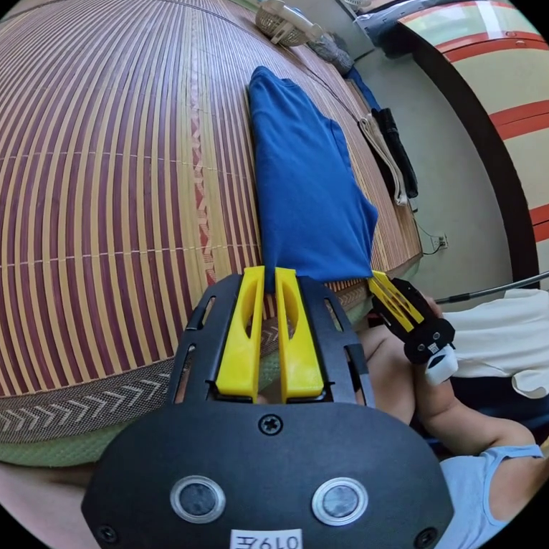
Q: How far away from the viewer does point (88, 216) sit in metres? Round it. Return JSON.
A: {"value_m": 0.13}
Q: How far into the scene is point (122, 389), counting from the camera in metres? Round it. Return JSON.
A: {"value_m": 0.14}
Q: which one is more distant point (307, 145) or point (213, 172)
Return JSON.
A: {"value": "point (307, 145)"}
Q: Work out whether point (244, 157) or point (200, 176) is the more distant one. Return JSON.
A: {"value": "point (244, 157)"}
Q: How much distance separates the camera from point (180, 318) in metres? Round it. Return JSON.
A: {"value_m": 0.20}
